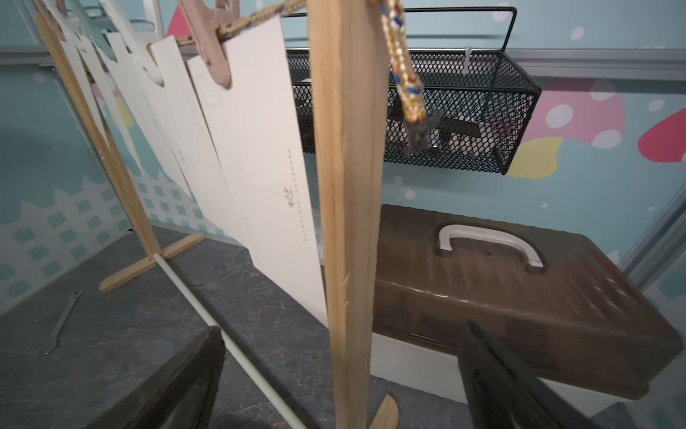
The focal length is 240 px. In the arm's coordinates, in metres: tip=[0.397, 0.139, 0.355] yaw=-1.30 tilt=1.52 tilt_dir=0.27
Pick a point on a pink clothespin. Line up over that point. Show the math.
Pink clothespin: pixel (203, 20)
Spot straight below the gripper: below the picture
Error right in the picture ≈ -0.064 m
Error up in the picture ≈ 0.074 m
Picture right, in the arm's axes = (cos(yaw), sin(yaw)) = (cos(-1.30), sin(-1.30)) = (0.267, -0.964)
Picture up, in the arm's axes = (-sin(yaw), cos(yaw)) = (0.964, 0.267)
Move = error right × picture right + error up × picture up = -0.064 × (0.267, -0.964) + 0.074 × (0.964, 0.267) = (0.054, 0.081) m
New position = tip + move = (0.397, 0.139) + (0.054, 0.081) = (0.451, 0.220) m
Length of the move = √(0.054² + 0.081²) = 0.097 m
Already lined up (within 0.02 m)? 0.097 ≥ 0.02, so no
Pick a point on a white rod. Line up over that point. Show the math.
White rod: pixel (282, 407)
Spot straight below the gripper: below the picture
Error right in the picture ≈ -0.078 m
Error up in the picture ≈ 0.118 m
Picture right, in the arm's axes = (cos(yaw), sin(yaw)) = (cos(-1.30), sin(-1.30)) = (0.267, -0.964)
Picture up, in the arm's axes = (-sin(yaw), cos(yaw)) = (0.964, 0.267)
Move = error right × picture right + error up × picture up = -0.078 × (0.267, -0.964) + 0.118 × (0.964, 0.267) = (0.093, 0.107) m
New position = tip + move = (0.397, 0.139) + (0.093, 0.107) = (0.490, 0.246) m
Length of the move = √(0.093² + 0.107²) = 0.142 m
Already lined up (within 0.02 m)? 0.142 ≥ 0.02, so no
